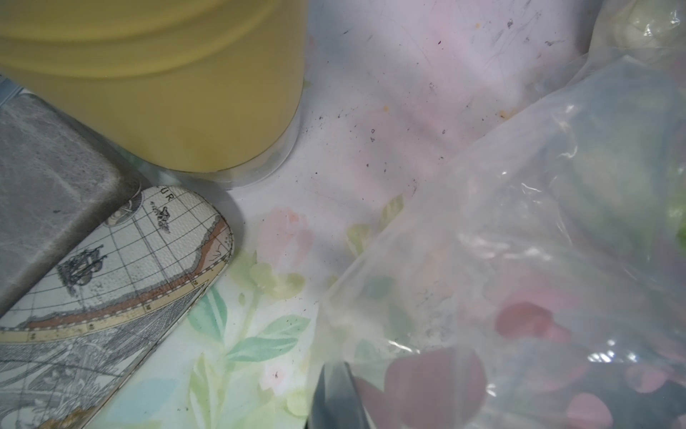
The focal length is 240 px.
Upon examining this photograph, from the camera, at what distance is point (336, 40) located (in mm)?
187

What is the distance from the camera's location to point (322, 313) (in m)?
0.171

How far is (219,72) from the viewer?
0.067 meters

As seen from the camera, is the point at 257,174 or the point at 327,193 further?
the point at 327,193

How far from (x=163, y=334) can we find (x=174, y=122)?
0.115 metres

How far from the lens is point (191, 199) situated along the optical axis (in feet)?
0.450

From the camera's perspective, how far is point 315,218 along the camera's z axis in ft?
0.575

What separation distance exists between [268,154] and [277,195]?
0.127ft

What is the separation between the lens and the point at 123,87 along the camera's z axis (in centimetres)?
6.2

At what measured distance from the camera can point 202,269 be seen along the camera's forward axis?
13.7 cm

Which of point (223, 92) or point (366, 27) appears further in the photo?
point (366, 27)

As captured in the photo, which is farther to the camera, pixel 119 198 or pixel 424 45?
pixel 424 45

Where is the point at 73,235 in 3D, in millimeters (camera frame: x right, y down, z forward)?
(-135, 2, 123)

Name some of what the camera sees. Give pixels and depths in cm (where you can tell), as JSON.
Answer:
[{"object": "zip-top bag", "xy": [519, 260]}, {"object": "map-print case", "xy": [111, 279], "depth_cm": 12.1}, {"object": "grey block", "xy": [44, 186]}]

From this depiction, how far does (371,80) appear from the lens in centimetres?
19.0

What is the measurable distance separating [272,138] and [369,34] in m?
0.136

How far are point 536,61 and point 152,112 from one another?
0.296m

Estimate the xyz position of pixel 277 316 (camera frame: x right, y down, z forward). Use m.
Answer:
(-0.040, 0.056, 0.166)
